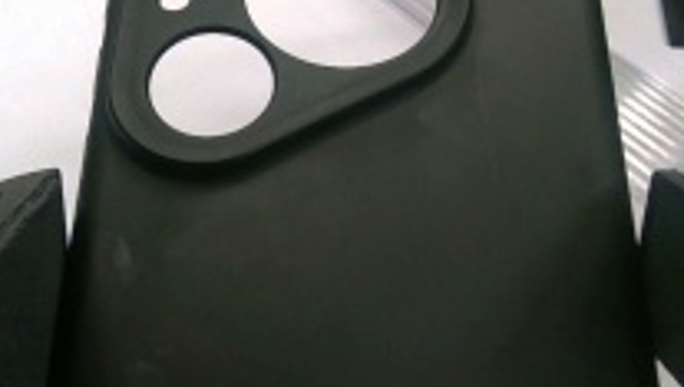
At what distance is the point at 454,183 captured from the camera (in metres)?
0.089

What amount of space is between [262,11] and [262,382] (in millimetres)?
254

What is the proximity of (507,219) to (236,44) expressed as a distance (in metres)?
0.217

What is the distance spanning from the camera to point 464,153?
0.299 ft

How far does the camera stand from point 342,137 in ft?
0.296

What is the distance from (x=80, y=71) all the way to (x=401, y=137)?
188 millimetres

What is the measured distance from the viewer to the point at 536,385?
0.081 m

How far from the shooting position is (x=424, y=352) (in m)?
0.081

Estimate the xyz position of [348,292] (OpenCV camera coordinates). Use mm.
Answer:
(1, 11, 83)

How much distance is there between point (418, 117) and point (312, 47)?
0.215 m

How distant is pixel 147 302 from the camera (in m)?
0.080

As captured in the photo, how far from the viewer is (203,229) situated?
0.278 ft

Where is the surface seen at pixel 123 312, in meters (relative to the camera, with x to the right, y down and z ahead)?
(-0.025, 0.014, 0.080)

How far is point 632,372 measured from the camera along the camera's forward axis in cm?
8.4

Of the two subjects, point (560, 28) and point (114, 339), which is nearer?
point (114, 339)

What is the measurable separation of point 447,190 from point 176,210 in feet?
0.108

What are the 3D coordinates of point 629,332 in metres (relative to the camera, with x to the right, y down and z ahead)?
(0.033, 0.016, 0.086)

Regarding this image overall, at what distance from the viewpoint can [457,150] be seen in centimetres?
9.1

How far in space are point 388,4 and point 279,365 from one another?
0.289 metres
